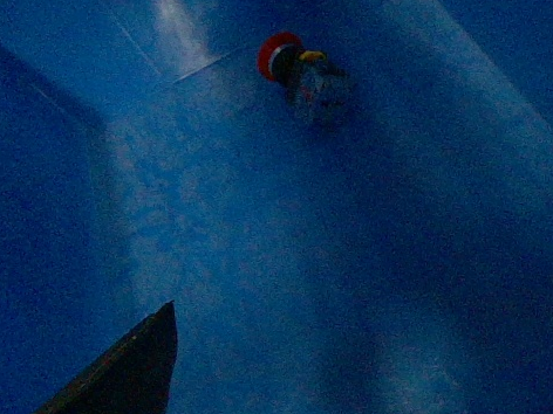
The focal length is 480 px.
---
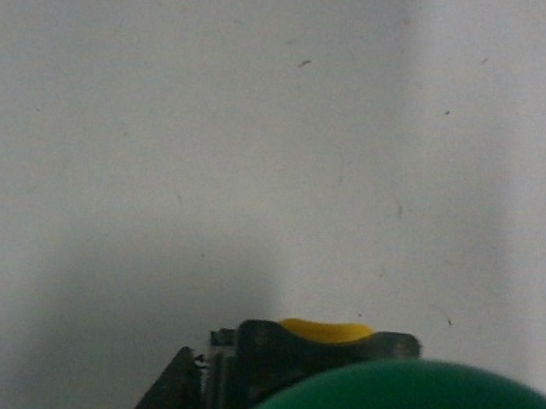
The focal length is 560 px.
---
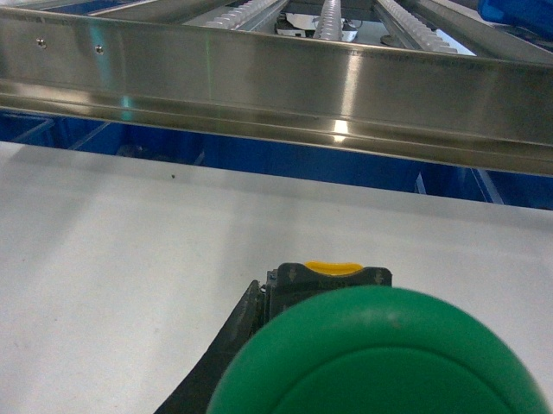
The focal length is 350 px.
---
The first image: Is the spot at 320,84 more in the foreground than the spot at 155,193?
yes
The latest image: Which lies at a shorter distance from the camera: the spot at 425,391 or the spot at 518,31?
the spot at 425,391
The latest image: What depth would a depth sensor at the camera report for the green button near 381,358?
2.1 in
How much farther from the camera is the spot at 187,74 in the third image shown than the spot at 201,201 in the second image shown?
8.1 in
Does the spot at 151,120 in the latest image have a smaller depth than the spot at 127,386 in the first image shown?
no
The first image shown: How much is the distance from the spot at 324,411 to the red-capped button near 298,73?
8.6 in
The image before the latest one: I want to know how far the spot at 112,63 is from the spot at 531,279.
4.0 in
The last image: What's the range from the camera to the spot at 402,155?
13.2 in
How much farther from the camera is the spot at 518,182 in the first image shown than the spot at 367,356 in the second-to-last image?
7.7 in
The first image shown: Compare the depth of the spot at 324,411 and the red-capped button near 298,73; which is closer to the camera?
the spot at 324,411
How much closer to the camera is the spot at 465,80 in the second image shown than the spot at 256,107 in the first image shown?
9.5 in
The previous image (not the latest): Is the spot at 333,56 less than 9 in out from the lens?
yes
